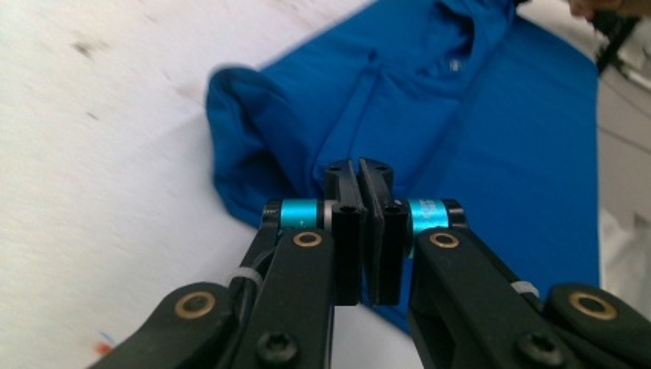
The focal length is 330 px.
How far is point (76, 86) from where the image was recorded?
139 mm

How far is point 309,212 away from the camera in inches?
3.29

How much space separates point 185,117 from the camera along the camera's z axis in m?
0.146

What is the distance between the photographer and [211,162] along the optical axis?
0.425 ft

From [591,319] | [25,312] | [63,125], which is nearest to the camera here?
[591,319]

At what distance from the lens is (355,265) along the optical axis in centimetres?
8.3

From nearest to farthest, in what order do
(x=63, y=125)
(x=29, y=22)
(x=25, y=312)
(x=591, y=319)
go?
(x=591, y=319)
(x=25, y=312)
(x=63, y=125)
(x=29, y=22)

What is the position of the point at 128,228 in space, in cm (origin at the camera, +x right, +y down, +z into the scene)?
(-6.7, 1.5, 11.3)

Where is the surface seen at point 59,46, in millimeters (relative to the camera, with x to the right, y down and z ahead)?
(-120, -62, 149)

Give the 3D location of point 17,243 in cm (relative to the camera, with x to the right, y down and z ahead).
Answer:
(-9.4, 1.8, 10.1)

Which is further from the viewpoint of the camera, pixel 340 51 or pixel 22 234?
pixel 340 51

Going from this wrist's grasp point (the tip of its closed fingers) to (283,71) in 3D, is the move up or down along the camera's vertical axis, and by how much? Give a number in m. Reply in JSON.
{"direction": "up", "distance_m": 0.067}

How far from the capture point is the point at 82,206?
4.42 inches

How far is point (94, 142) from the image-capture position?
5.01 inches

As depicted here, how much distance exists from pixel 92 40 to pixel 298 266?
6.45 inches

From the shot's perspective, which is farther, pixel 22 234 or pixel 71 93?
pixel 71 93

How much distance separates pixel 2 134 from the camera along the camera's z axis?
4.69 inches

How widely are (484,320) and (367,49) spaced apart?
184 millimetres

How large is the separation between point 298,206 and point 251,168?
47 mm

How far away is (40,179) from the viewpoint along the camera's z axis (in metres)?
0.114

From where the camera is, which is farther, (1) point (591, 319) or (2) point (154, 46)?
(2) point (154, 46)

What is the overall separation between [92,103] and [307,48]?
0.113 m

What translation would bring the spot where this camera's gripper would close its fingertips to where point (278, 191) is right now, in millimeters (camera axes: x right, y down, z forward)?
(-28, -5, 16)

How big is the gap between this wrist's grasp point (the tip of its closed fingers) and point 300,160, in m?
0.029

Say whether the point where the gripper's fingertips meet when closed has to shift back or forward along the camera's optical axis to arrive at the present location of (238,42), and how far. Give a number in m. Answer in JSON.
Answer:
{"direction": "forward", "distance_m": 0.074}

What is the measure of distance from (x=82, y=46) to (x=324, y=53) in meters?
0.120

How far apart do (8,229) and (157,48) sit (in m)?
0.105
